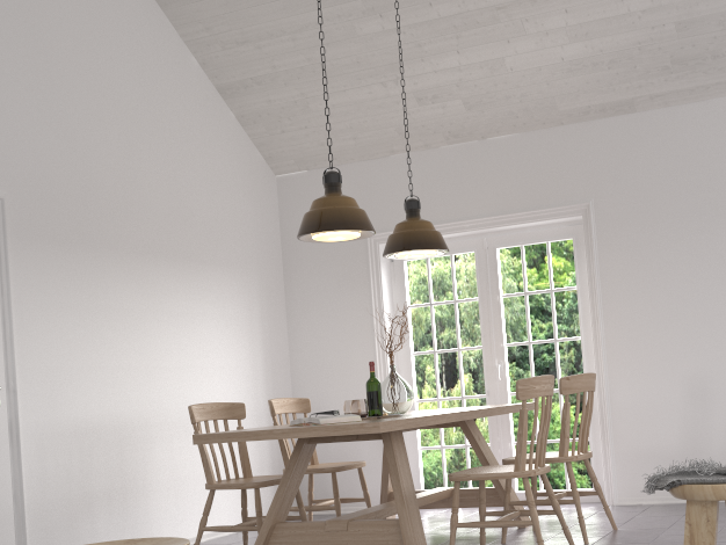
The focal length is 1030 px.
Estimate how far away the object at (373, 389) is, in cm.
549.2
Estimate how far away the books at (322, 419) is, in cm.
504.6
